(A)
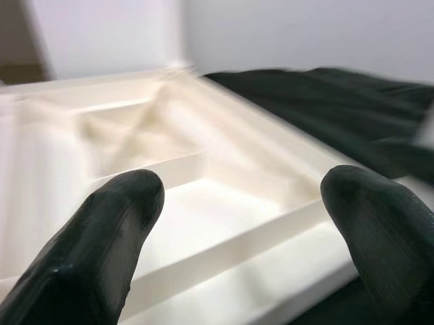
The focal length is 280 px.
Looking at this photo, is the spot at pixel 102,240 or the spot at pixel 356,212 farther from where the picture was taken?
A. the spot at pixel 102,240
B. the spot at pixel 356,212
B.
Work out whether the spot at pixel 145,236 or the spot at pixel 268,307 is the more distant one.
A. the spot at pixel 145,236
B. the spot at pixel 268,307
B.
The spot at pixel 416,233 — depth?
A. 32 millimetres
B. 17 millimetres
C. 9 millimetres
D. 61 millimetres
D.
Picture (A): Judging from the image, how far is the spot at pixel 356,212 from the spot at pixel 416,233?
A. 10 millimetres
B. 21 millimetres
B.
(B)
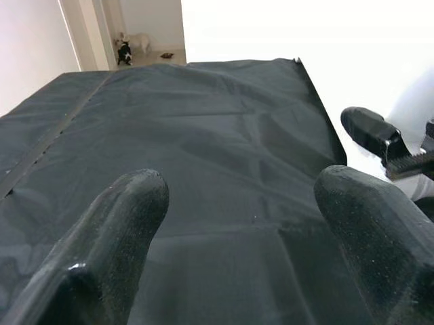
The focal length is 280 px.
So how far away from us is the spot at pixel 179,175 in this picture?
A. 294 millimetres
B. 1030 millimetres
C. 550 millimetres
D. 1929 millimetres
A.
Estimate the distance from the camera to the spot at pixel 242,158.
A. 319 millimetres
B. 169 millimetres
A.
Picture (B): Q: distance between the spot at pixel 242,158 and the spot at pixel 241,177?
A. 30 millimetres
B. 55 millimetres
A.
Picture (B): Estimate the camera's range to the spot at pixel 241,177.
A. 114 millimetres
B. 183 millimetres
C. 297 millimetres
C.
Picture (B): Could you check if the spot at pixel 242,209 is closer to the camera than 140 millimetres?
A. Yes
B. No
B.
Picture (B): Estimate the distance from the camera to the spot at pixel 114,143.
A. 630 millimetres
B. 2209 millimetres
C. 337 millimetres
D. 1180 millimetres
C.
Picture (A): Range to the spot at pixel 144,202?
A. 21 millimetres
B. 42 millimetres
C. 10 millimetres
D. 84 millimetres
D.
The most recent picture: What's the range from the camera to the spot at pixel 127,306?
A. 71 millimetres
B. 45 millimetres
A.
